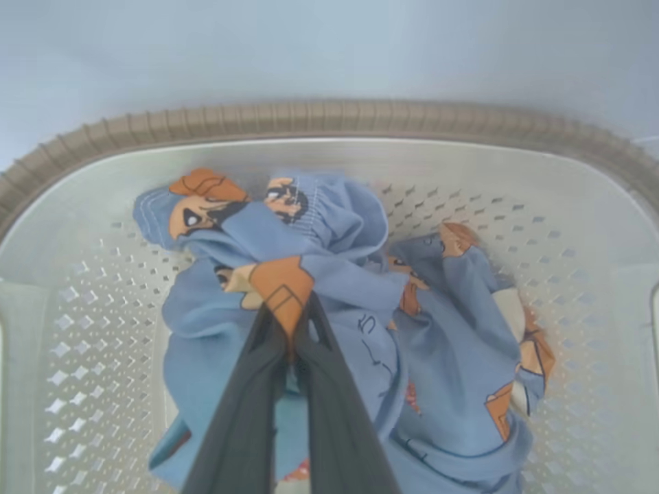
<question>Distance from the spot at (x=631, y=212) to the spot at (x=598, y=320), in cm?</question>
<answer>About 6.7 centimeters apart.</answer>
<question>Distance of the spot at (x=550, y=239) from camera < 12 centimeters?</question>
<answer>No</answer>
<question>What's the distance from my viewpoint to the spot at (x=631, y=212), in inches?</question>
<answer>I'd say 5.7 inches.</answer>
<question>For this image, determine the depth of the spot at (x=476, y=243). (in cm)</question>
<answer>That's 20.4 centimeters.</answer>
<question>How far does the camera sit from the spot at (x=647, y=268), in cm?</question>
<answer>About 15.4 centimeters from the camera.</answer>
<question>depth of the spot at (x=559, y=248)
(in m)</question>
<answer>Around 0.183 meters.</answer>
